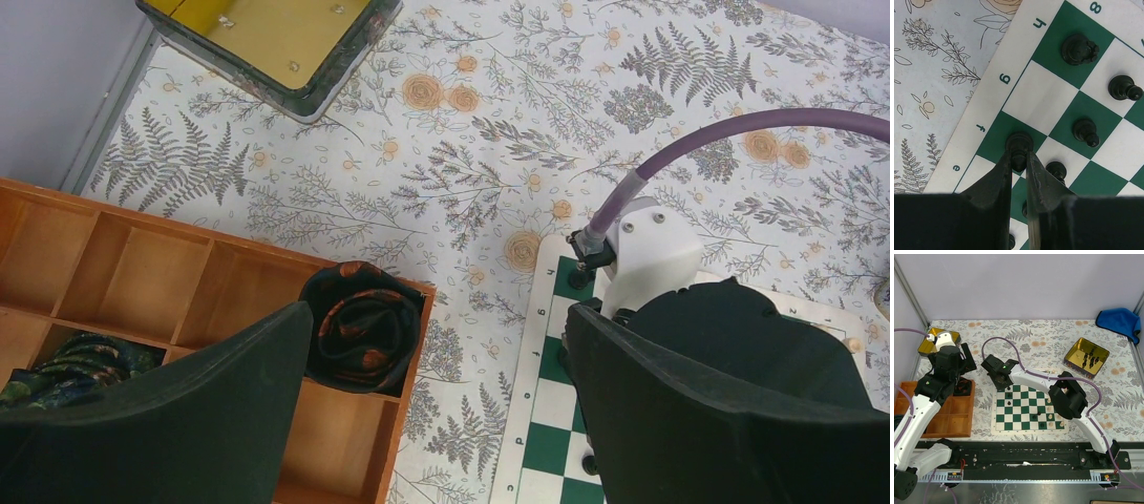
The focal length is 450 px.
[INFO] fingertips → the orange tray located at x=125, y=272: 13.3 in
